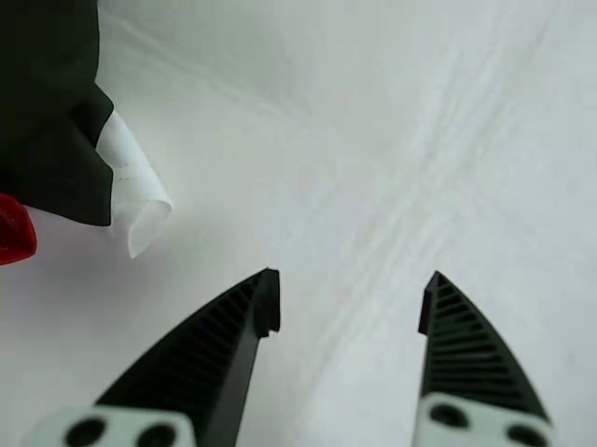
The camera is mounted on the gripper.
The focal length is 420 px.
Input: Estimate the camera's range to point column 140, row 321.
Output: 8.8 inches
Input: In terms of distance from the camera, does the white tag at column 131, row 191 exceed the dark folded shirt at column 47, row 103? Write 1 for yes and 0 for no.
Output: 1
Input: please estimate depth for point column 519, row 209
Output: 8.1 inches
